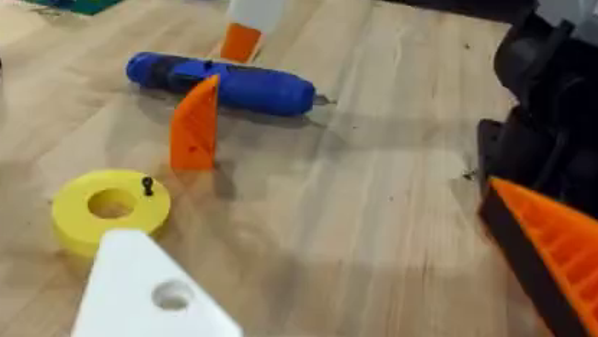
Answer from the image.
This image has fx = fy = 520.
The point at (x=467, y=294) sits 397 millimetres from the camera.
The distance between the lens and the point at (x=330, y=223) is 437 millimetres.
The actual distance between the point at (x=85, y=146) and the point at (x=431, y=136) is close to 356 millimetres.
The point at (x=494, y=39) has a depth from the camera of 852 millimetres.
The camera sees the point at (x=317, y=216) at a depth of 442 millimetres.
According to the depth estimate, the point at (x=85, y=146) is 474 millimetres from the camera.
